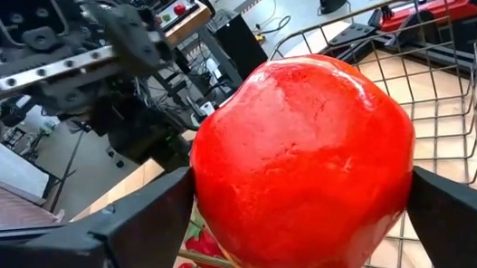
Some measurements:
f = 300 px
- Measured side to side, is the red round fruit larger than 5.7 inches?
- nope
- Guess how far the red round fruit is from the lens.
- 3.4 inches
